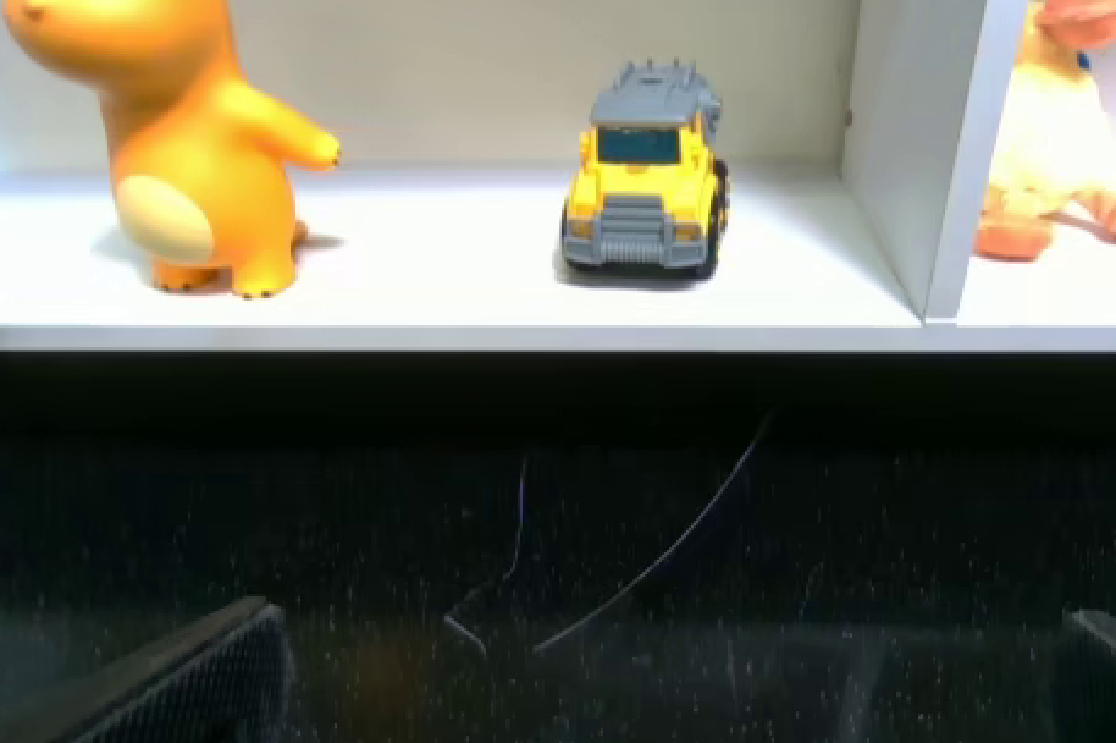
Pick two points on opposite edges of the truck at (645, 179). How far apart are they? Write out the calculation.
Physical span ≈ 8.4 cm
Endpoints: (640, 267), (653, 62)
Span in the image = sqrt((653 - 640)^2 + (267 - 62)^2) = 205 px
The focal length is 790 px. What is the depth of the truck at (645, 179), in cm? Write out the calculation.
Distance = focal length * physical span / span in the image = 790 * 8.4 / 205 = 32.4 cm
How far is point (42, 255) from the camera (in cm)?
37.2
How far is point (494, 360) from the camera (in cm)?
47.4
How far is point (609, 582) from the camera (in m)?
0.320
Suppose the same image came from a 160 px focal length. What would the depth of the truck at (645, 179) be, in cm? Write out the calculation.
Distance = focal length * physical span / span in the image = 160 * 8.4 / 205 = 6.6 cm
